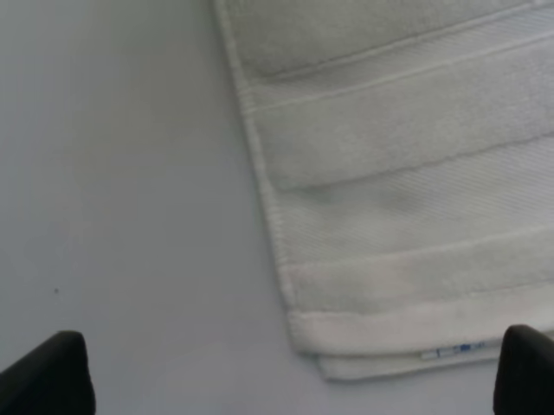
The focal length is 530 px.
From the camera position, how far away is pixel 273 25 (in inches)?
6.80

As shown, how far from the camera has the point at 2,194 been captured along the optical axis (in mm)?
208

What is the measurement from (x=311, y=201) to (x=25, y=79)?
113mm

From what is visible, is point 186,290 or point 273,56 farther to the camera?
point 186,290

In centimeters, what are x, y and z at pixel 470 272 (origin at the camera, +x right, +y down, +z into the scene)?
(6.6, 2.2, 18.3)

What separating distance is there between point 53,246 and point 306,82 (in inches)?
4.68

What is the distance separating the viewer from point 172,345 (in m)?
0.21

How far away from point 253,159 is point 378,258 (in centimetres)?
5.6

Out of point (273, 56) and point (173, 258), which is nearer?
point (273, 56)

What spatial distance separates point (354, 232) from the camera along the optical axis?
186 mm

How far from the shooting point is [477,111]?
169 mm

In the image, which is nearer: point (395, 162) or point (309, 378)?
point (395, 162)

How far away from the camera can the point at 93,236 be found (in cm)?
20.6

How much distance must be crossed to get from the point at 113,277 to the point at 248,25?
0.11 m

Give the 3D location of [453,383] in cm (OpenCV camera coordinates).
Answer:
(6.5, 6.5, 19.7)

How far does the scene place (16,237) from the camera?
8.34 inches

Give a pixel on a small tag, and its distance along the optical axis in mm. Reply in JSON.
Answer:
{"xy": [450, 351], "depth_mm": 192}

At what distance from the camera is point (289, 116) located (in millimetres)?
179
